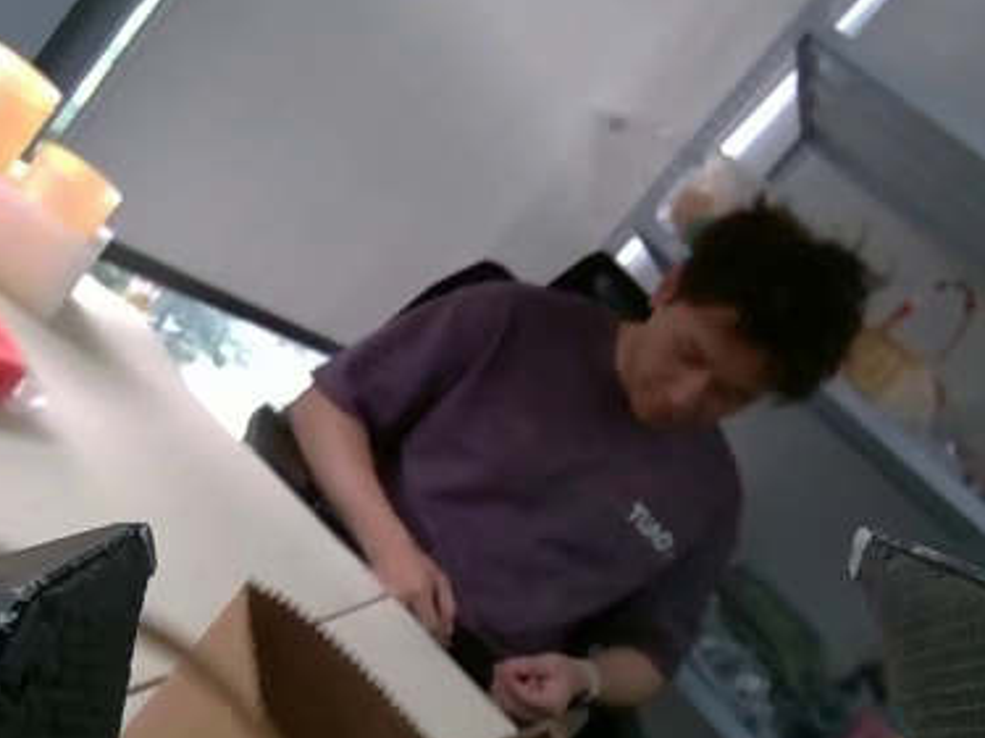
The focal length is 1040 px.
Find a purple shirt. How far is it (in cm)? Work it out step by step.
Pixel: (576, 523)
Opposite edges: (451, 294), (675, 668)
Span in the image = √((675 - 451)² + (668 - 294)²) = 436 px
True span ≈ 50.7 cm
Distance = focal length × true span / span in the image = 1040 × 50.7 / 436 = 120.9 cm
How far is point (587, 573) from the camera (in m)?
1.14
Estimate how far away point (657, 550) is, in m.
1.15
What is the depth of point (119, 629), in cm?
9.5
